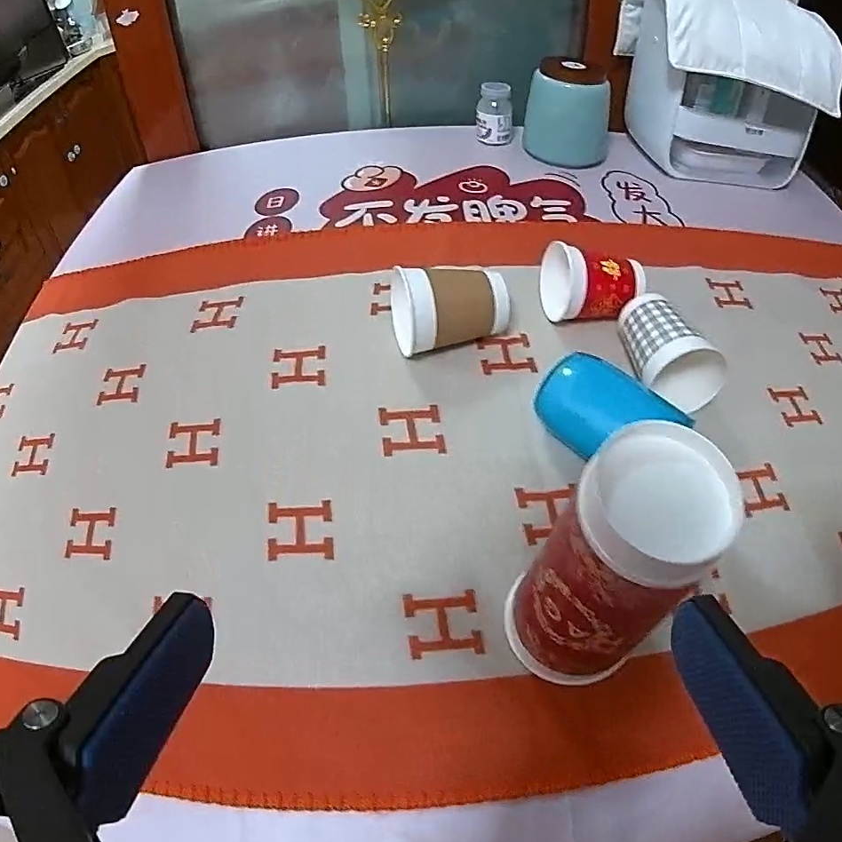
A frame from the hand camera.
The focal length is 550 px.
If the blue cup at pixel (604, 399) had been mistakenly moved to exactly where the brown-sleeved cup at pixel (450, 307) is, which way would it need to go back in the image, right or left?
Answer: right
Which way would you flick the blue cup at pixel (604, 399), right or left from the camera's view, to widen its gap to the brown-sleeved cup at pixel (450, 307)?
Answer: right
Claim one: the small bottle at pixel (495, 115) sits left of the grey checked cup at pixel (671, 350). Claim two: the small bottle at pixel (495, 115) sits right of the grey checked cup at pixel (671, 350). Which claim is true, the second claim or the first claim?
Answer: the first claim
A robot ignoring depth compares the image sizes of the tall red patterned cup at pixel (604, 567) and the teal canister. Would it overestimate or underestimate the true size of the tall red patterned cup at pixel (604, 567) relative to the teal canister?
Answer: overestimate
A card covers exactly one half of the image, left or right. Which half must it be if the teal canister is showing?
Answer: left
